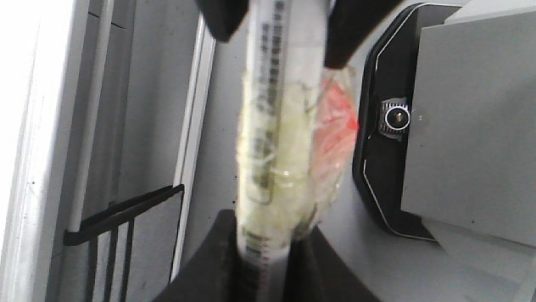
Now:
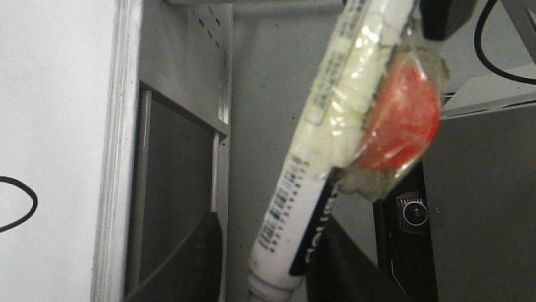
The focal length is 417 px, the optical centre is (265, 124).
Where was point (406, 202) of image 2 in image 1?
[391, 106]
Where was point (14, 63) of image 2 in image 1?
out of view
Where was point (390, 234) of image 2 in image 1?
[369, 136]
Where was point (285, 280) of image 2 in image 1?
moved
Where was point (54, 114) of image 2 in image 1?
out of view
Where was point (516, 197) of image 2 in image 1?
[500, 104]
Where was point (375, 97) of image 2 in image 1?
moved
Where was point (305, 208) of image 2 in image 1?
moved
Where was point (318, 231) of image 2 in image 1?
on the gripper
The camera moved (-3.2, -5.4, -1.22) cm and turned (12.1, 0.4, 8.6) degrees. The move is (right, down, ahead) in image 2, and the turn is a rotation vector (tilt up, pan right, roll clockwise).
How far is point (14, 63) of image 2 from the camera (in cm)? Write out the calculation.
Same point in image 1: out of view, so can't triangulate
Estimated depth: about 23.6 cm
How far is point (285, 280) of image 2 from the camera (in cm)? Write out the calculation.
Same point in image 1: it moved, so can't triangulate
Estimated depth: about 9.9 cm
